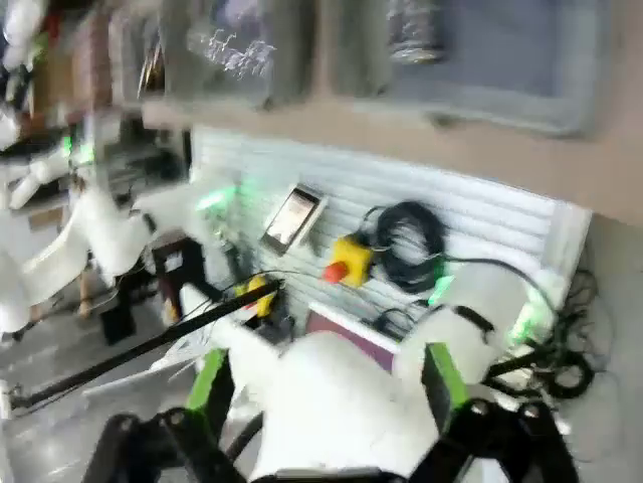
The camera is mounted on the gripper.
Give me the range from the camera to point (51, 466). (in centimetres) 206.4 centimetres
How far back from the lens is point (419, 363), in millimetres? 369 millimetres
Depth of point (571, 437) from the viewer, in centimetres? 121.8 centimetres
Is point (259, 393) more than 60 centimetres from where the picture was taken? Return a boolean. True
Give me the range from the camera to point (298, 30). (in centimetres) 43.9 centimetres
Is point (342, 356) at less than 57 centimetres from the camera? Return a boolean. True
